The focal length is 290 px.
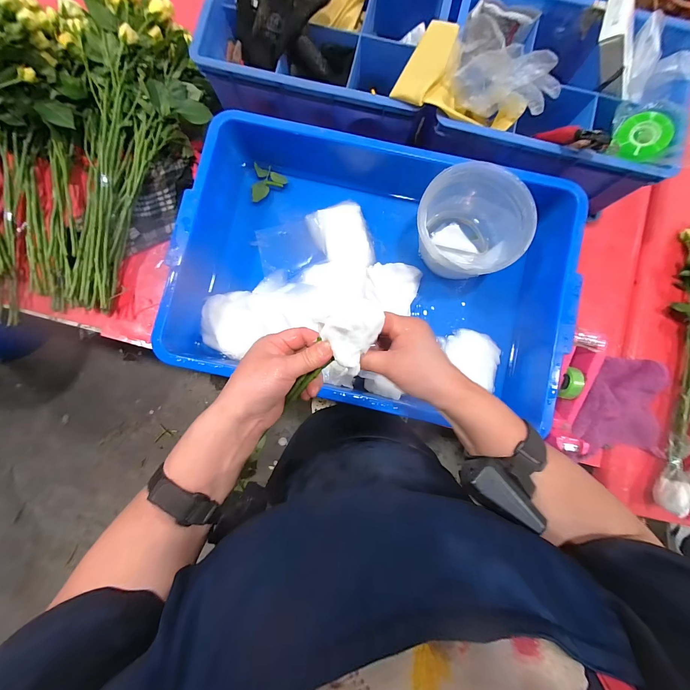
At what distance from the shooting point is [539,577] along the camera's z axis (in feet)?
0.542

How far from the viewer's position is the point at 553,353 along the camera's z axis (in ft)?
1.370

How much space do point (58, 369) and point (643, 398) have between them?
189.7 cm

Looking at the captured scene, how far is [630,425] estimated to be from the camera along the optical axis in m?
0.506

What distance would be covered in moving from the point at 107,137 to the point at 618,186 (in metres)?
0.862

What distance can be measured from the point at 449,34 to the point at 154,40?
472mm

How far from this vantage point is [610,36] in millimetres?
396

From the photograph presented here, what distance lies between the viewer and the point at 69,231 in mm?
510

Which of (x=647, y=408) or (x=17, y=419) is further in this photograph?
(x=17, y=419)

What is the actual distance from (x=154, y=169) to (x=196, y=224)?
8.81 inches

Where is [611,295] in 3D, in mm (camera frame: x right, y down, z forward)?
(513, -95, 557)

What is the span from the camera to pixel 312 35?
1.556ft

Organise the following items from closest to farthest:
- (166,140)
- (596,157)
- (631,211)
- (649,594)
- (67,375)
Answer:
(649,594) → (596,157) → (166,140) → (631,211) → (67,375)

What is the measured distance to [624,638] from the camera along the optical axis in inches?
5.71

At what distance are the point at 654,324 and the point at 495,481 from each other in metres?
0.582

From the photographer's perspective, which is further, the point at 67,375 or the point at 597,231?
the point at 67,375

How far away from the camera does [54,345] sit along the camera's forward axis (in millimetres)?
1211

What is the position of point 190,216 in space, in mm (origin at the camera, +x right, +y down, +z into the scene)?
(-231, -192, 432)

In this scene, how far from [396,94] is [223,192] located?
0.307 m

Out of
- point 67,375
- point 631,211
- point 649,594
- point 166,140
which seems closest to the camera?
point 649,594

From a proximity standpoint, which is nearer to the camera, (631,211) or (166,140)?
(166,140)

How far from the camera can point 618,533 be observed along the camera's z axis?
241 mm

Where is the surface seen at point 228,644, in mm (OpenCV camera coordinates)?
(-57, 146, 141)
